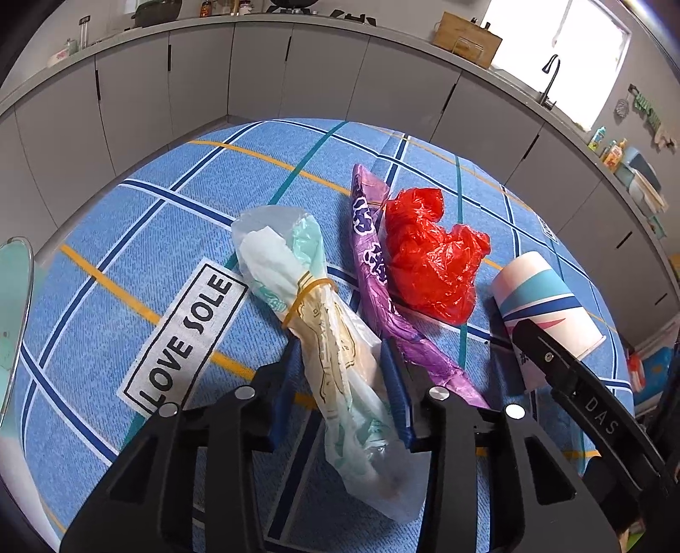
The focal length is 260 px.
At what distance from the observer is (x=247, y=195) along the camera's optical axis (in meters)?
0.180

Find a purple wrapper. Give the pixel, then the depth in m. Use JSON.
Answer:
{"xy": [374, 272], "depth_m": 0.147}

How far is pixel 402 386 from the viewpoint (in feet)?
0.270

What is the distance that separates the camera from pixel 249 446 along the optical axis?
0.197 ft

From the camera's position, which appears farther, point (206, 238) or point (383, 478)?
point (206, 238)

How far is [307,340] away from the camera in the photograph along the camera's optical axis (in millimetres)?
107

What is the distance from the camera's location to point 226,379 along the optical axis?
0.369ft

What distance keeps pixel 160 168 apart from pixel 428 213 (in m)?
0.219

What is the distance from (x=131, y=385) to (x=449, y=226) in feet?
0.852

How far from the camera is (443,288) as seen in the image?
4.90 inches

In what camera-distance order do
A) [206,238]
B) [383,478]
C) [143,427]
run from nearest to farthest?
[143,427]
[383,478]
[206,238]

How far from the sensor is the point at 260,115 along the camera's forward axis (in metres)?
1.296

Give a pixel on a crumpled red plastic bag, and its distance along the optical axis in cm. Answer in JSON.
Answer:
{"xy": [434, 255], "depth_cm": 12.8}

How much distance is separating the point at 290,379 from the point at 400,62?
1.259 m

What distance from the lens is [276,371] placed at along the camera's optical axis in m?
0.089

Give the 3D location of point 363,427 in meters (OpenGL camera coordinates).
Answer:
(0.009, -0.056, -0.088)

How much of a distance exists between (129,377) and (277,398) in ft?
0.288

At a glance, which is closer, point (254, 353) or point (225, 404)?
point (225, 404)

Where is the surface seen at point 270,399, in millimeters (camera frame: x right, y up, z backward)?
(-22, -37, -73)
